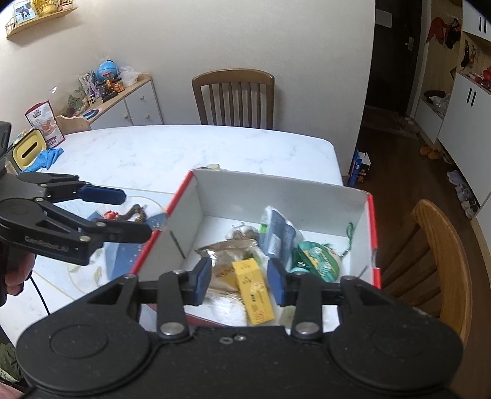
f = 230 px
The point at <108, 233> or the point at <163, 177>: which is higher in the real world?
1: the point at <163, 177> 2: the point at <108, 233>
2

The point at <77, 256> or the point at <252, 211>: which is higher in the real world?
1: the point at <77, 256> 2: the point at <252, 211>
1

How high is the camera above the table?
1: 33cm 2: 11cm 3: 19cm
1

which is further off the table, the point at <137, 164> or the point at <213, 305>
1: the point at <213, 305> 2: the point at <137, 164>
1

